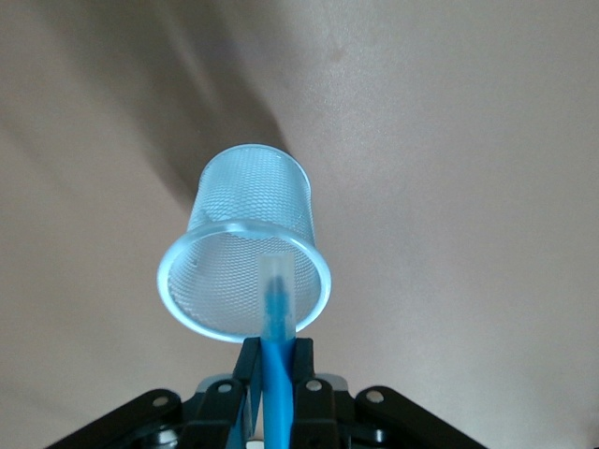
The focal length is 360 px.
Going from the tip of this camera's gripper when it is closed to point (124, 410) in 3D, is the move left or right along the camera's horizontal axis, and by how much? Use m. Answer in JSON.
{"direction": "left", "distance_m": 0.041}

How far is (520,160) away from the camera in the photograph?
257 mm

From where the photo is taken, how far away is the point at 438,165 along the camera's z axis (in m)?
0.26

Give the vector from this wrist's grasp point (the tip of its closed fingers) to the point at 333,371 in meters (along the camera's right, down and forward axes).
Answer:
(0.047, 0.107, 0.248)

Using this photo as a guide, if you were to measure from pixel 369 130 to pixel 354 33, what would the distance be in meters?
0.06

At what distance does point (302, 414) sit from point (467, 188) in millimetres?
224

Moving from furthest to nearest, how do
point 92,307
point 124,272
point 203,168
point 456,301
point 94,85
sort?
point 456,301 > point 92,307 > point 124,272 > point 203,168 > point 94,85

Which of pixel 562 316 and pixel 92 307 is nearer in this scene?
pixel 92 307

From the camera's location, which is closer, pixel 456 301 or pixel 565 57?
pixel 565 57

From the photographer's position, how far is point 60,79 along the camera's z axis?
0.675 feet

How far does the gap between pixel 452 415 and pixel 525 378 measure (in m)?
0.12

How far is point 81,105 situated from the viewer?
0.705 ft

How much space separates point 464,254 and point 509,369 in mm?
223

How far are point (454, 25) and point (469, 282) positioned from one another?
0.22m

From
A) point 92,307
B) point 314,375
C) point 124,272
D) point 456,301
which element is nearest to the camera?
point 314,375

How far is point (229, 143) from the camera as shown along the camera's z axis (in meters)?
0.23

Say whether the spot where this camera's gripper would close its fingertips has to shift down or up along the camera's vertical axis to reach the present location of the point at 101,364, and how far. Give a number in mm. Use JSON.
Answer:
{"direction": "down", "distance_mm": 86}

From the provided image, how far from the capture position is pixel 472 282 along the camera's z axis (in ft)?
1.09

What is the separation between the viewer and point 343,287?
32.7 cm

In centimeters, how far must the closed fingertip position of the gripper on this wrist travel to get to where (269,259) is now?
4.8

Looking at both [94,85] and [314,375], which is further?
[94,85]

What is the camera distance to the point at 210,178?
0.706ft

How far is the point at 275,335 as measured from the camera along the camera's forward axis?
5.59 inches

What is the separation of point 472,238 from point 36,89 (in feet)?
1.06

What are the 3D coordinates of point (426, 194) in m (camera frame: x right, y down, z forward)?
(0.093, -0.024, 0.269)

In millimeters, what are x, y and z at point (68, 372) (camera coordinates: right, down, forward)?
(-249, 157, 383)

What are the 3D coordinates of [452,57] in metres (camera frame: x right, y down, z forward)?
(0.089, -0.099, 0.211)
